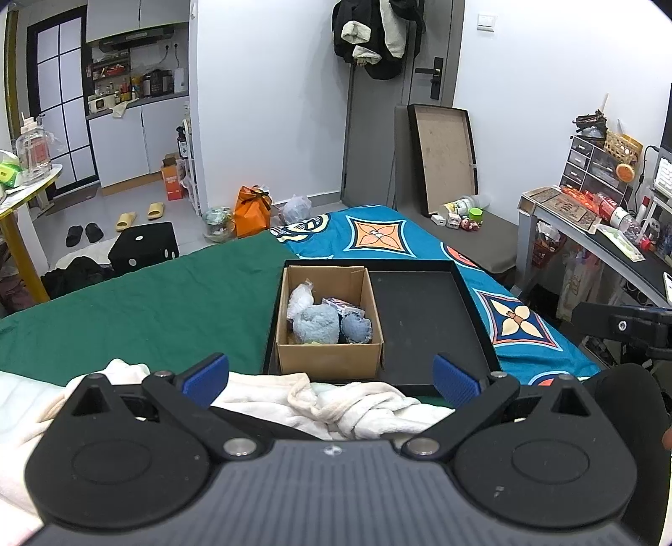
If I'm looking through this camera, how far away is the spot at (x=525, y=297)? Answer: 39.2 inches.
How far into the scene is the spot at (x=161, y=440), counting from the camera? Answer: 2.1 inches.
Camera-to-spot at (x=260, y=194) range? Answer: 62.4 inches.
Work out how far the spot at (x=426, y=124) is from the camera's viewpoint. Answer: 39.3 inches.
